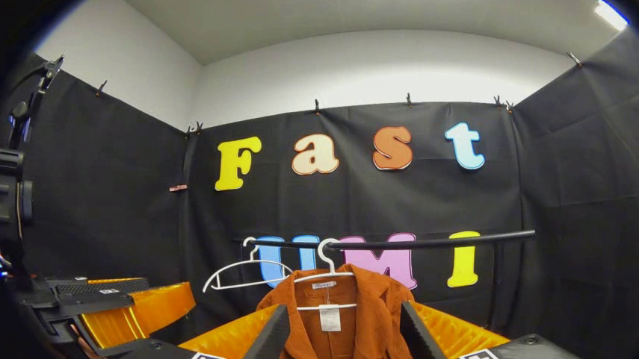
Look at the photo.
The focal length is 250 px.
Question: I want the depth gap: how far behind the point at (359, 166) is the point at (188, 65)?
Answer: 69.4 cm

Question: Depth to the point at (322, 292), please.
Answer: 50.6 cm

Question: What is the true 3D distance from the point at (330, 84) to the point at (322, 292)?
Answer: 151.6 cm

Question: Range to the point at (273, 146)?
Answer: 119.6 cm

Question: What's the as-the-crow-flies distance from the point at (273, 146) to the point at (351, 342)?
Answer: 103.0 cm

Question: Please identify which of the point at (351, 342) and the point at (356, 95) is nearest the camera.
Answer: the point at (351, 342)

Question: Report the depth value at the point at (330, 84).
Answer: 157.7 cm

